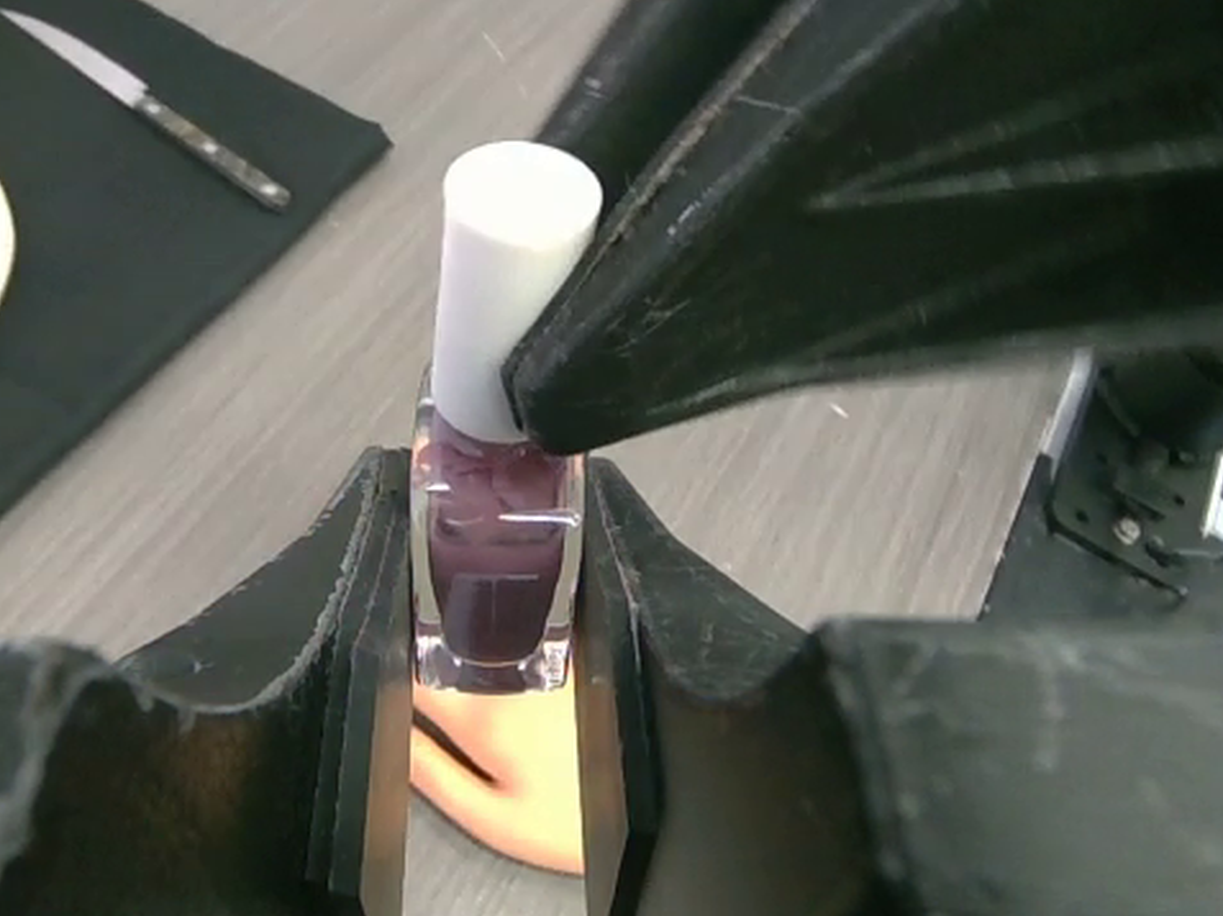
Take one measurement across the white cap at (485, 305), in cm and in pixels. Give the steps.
Real size ≈ 3.2 cm
Edge pixels: (448, 418), (539, 145)
Size in the image = √((539 − 448)² + (418 − 145)²) = 288 px
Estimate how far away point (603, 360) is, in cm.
10.1
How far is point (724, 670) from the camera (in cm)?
7.2
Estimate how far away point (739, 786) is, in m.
0.05
